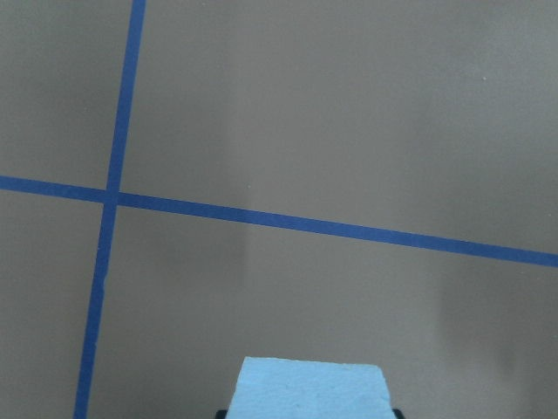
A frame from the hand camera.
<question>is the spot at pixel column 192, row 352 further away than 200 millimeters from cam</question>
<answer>Yes.</answer>
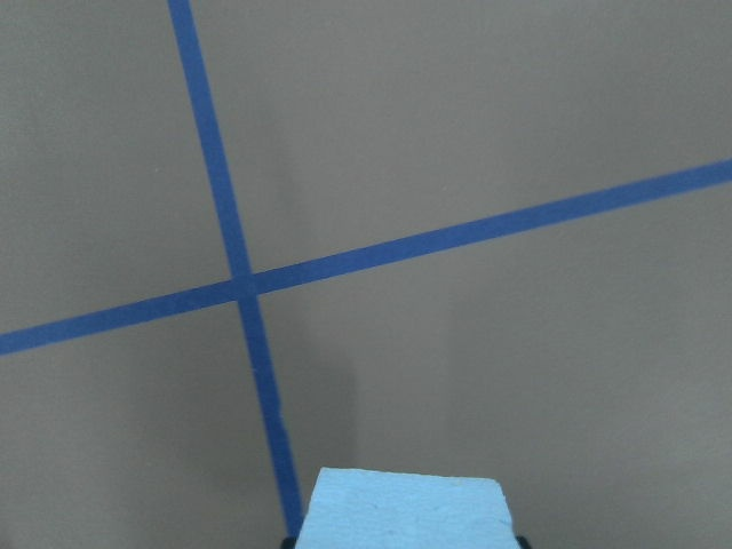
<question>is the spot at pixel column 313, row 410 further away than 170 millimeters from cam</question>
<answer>Yes.</answer>
